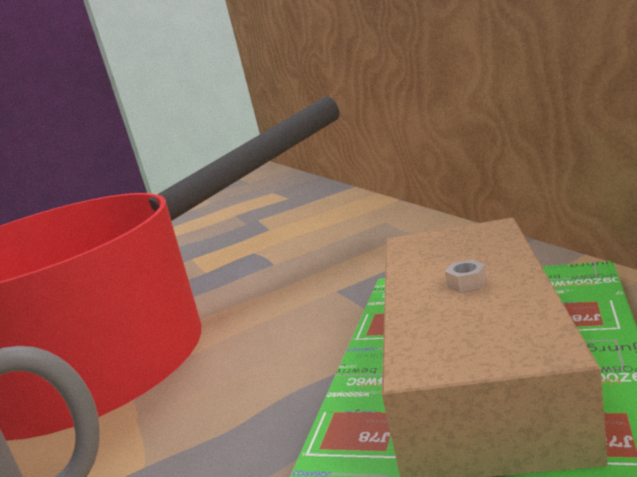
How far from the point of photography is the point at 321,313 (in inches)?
16.07

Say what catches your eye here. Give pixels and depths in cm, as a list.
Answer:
- box [484,362]: 21.9 cm
- nut [466,276]: 27.1 cm

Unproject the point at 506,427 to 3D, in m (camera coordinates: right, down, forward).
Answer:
(0.068, 0.068, 0.215)

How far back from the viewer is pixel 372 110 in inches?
23.52

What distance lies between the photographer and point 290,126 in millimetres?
475

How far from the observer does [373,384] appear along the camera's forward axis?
0.297m

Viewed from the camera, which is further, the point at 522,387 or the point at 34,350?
the point at 34,350

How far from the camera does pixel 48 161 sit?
10.391ft

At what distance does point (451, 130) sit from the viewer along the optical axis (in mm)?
490

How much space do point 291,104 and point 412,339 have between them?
1.929ft

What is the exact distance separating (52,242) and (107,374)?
170 mm

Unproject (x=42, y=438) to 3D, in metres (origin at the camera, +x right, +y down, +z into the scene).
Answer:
(-0.157, 0.114, 0.339)

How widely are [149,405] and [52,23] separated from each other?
3.159 m

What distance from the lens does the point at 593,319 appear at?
307mm

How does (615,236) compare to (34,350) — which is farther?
(615,236)

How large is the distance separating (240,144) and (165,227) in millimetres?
2151

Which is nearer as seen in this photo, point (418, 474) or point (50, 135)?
point (418, 474)

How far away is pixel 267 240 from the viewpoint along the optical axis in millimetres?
581
